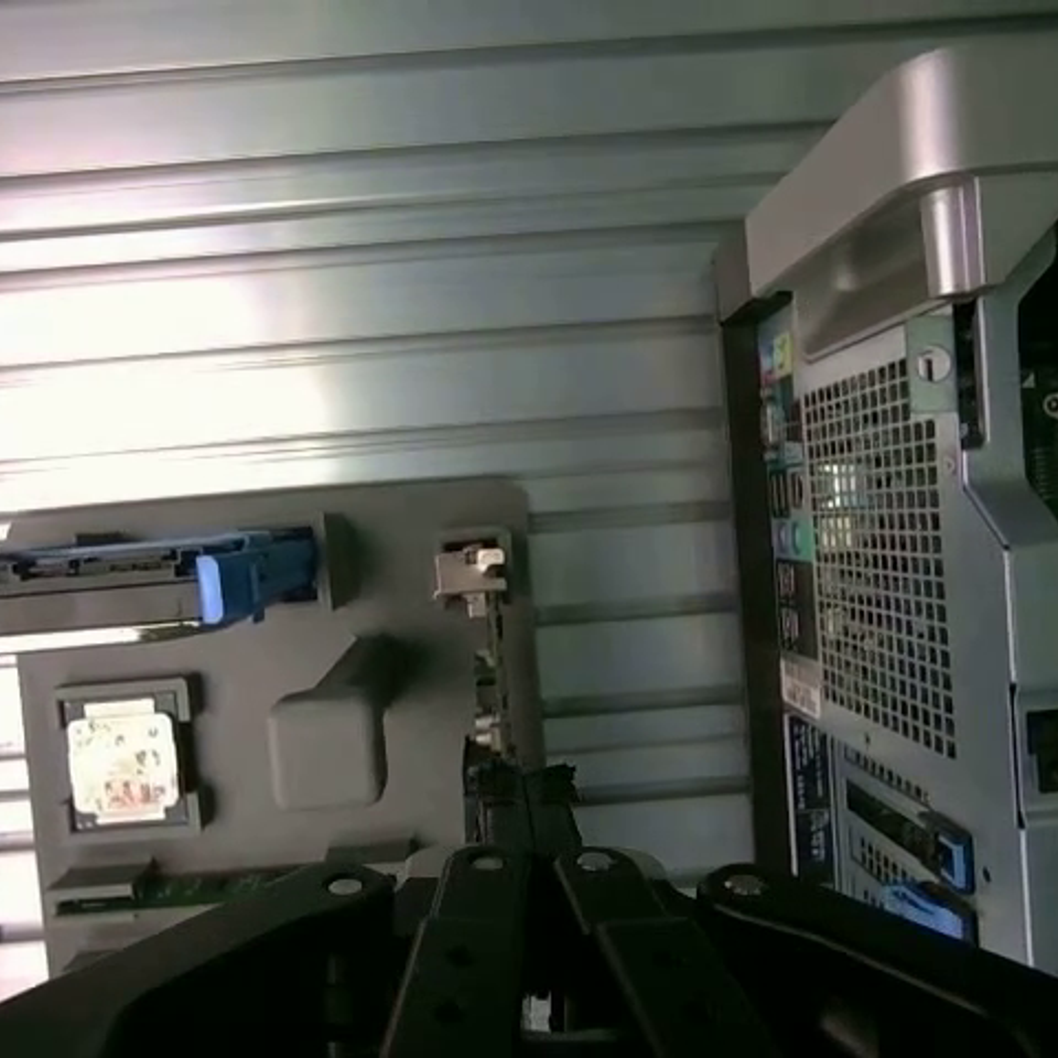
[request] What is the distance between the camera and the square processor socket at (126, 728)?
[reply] approx. 350 mm
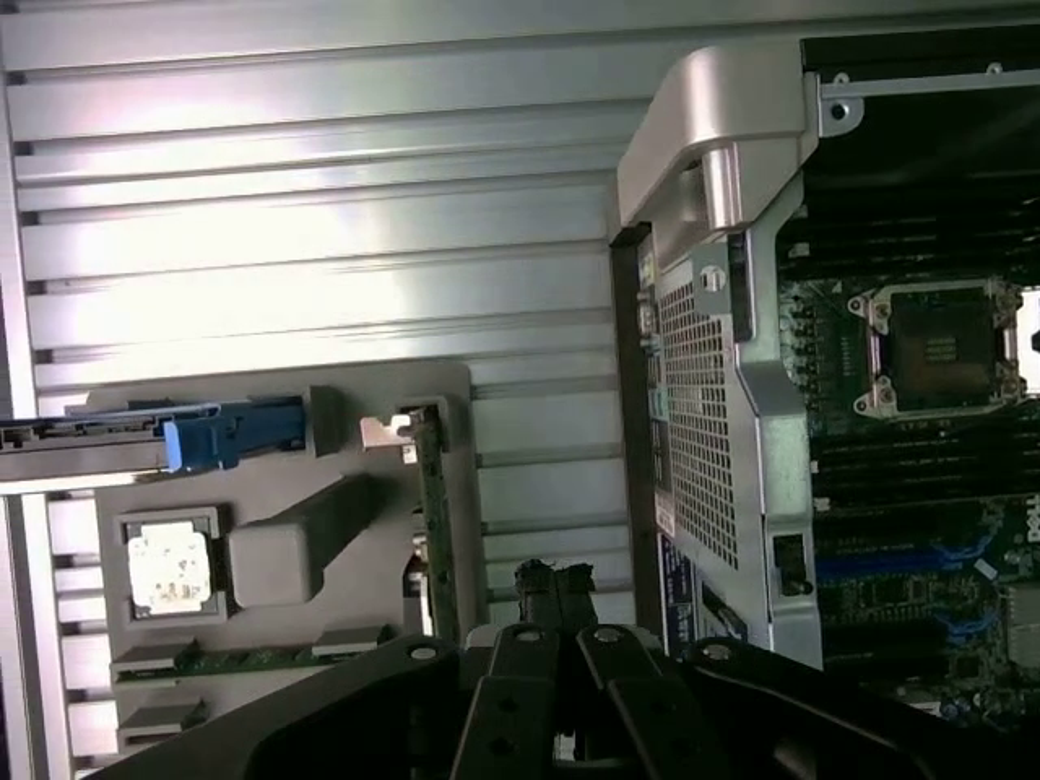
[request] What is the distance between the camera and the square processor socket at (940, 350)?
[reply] approx. 354 mm
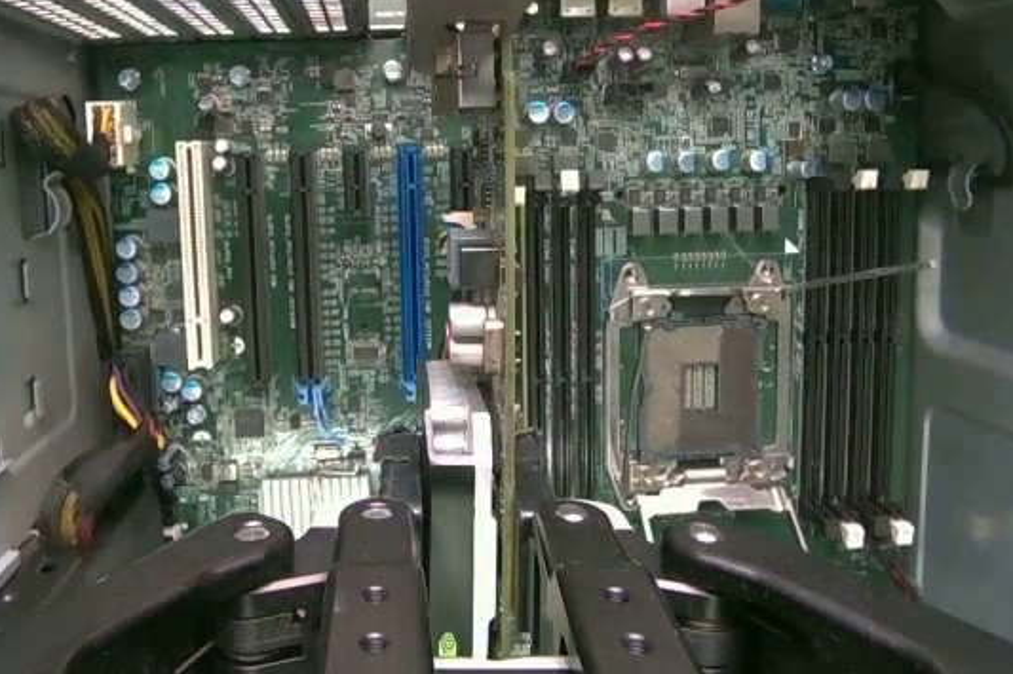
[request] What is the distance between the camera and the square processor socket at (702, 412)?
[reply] approx. 304 mm
